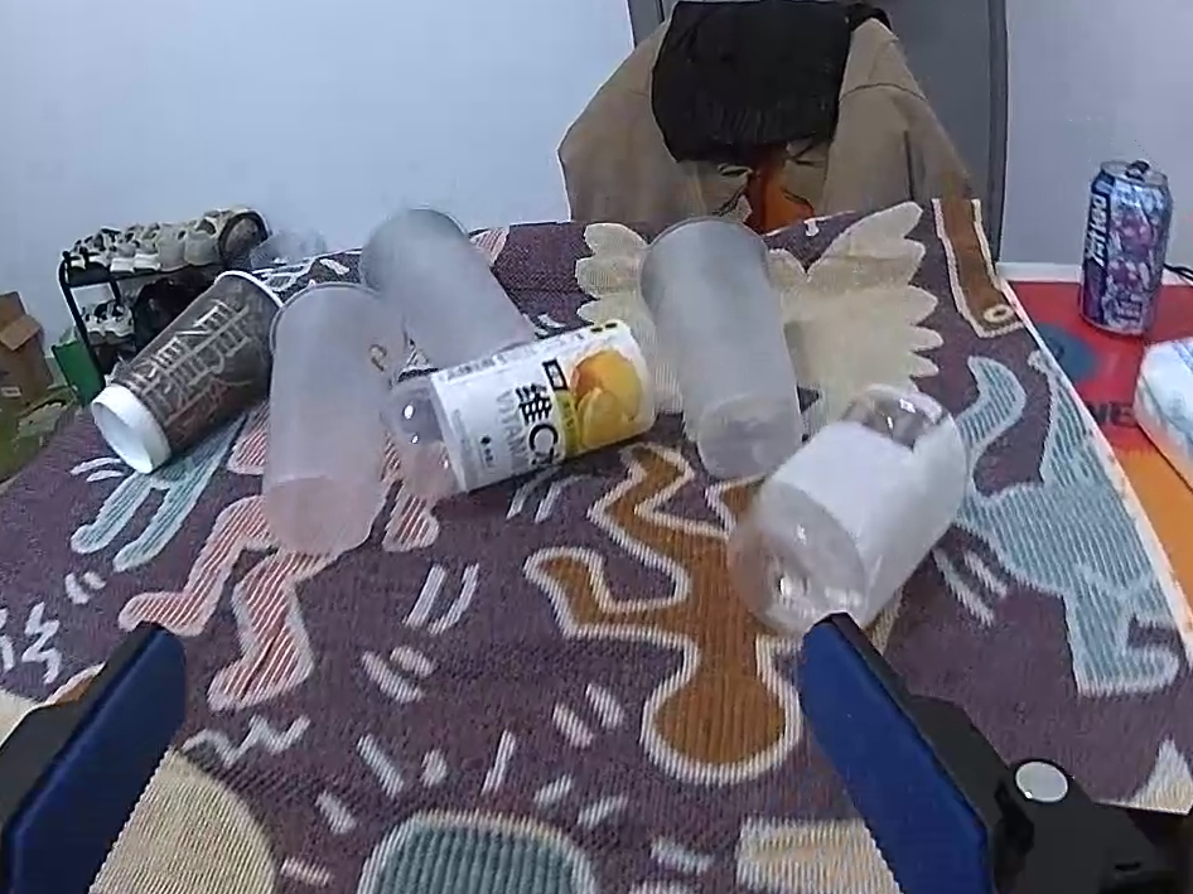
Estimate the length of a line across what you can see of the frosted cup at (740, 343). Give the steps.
Physical size ≈ 6.1 cm
Endpoints: (670, 361), (783, 333)
Size in pixels = √((783 - 670)² + (361 - 333)²) = 116 px
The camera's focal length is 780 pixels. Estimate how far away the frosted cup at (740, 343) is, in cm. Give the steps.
Depth = focal length × physical size / size in pixels = 780 × 6.1 / 116 = 41.0 cm
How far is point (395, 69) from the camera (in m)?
1.745
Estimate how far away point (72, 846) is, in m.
0.069
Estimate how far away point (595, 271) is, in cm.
57.2
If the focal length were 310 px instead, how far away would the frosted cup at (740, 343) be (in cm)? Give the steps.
Depth = focal length × physical size / size in pixels = 310 × 6.1 / 116 = 16.3 cm
